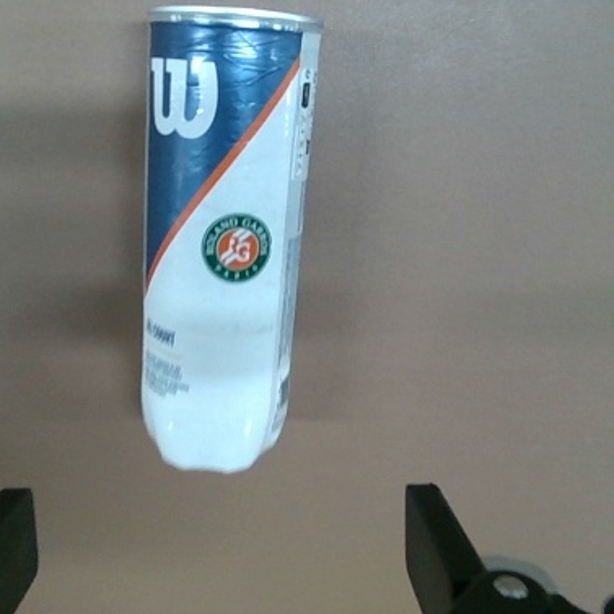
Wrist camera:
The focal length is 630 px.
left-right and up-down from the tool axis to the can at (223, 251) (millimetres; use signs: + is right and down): -4, -54
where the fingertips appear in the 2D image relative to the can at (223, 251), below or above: below
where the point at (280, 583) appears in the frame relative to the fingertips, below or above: below
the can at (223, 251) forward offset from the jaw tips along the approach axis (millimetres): 110
